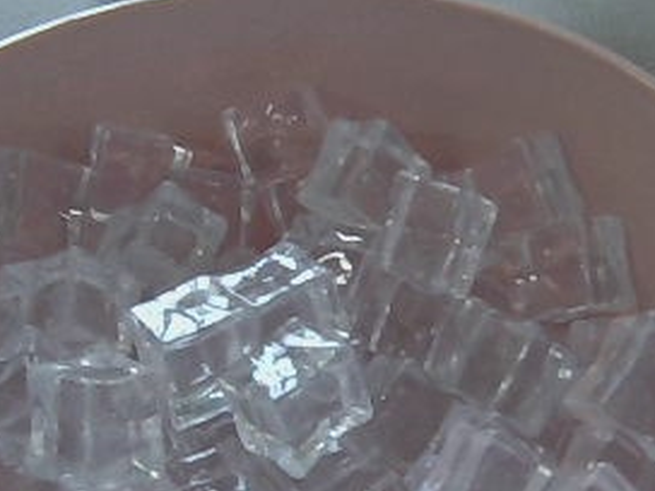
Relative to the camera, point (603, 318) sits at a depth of 25 centimeters.
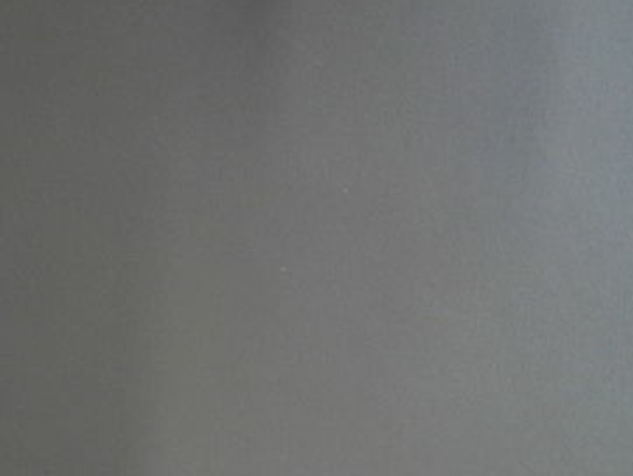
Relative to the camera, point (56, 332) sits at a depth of 31 centimeters.
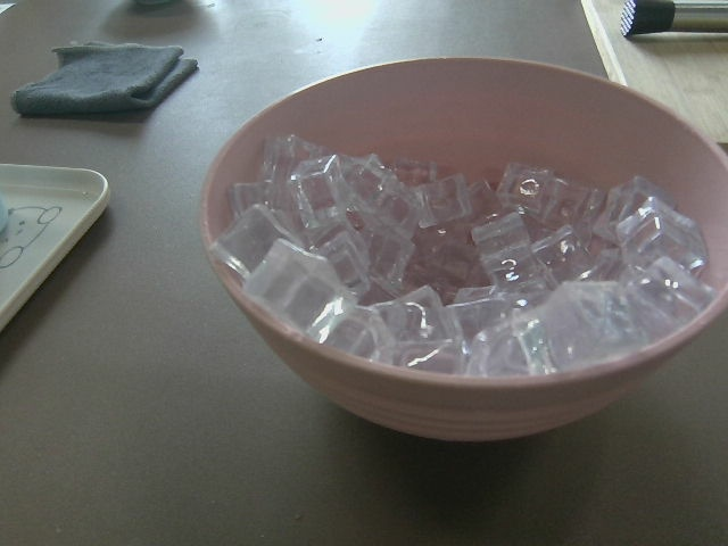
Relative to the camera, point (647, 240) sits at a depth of 19 centimeters.
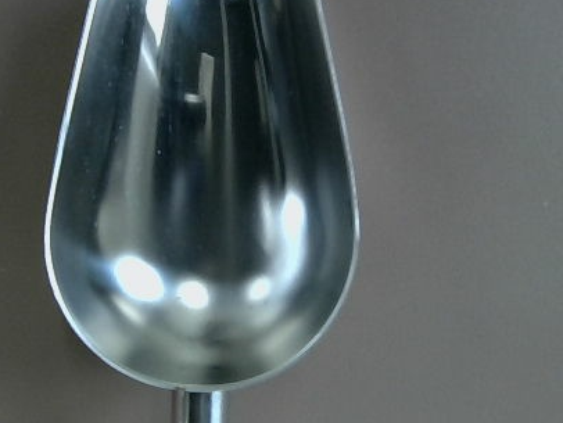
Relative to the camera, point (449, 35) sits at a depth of 24 centimeters.
